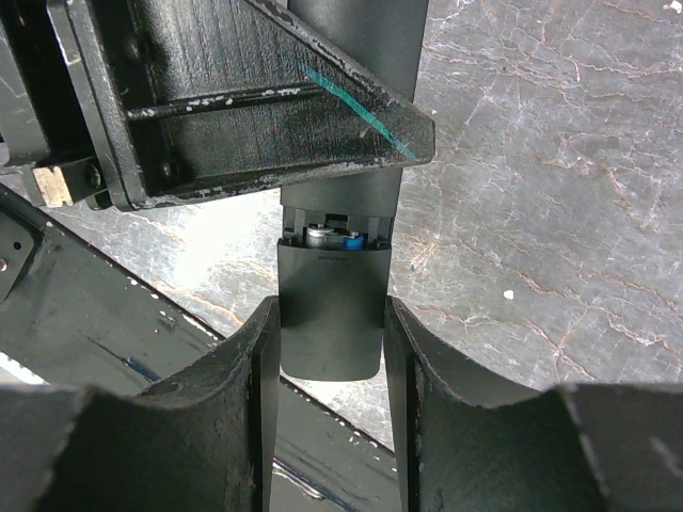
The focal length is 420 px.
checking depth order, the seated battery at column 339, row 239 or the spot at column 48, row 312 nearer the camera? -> The seated battery at column 339, row 239
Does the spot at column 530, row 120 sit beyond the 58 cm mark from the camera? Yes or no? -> No
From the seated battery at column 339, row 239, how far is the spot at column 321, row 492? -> 27.4 cm
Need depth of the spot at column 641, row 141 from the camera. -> 26.8 cm
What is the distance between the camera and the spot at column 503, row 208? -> 28.2 cm
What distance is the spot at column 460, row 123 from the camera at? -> 27.4 cm
